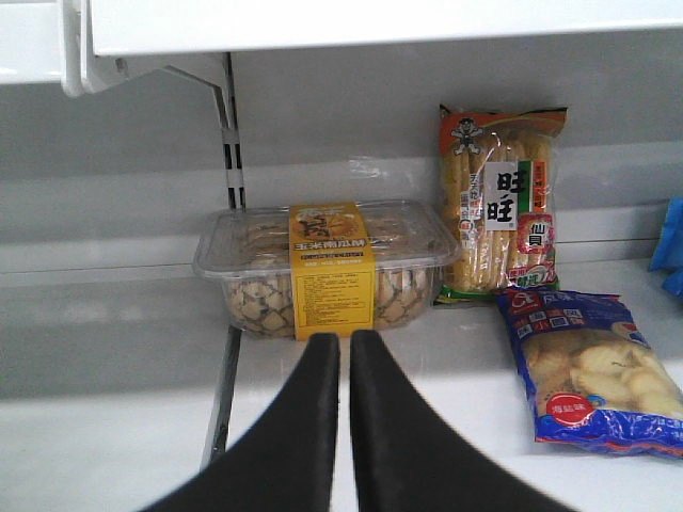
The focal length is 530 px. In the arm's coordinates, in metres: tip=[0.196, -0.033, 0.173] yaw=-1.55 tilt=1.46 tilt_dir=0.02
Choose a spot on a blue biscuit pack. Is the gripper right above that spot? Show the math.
Blue biscuit pack: pixel (603, 395)
Spot straight below the gripper: (340, 371)
Offset right in the image ≈ 0.182 m
Offset up in the image ≈ 0.184 m, after correcting for the viewing angle (in raw pixels, the point is below the landing spot)
Image right, in the arm's axes = (cos(yaw), sin(yaw)) = (cos(-1.55), sin(-1.55)) = (0.021, -1.000)
Image up, in the arm's axes = (-sin(yaw), cos(yaw)) = (1.000, 0.021)
Move = offset right × image right + offset up × image up = 0.182 × (0.021, -1.000) + 0.184 × (1.000, 0.021) = (0.188, -0.178) m
New position = tip + move = (0.196, -0.033) + (0.188, -0.178) = (0.384, -0.211) m
Length of the move = √(0.188² + (-0.178)²) = 0.259 m
Lined up (within 0.02 m)? 0.259 ≥ 0.02, so no
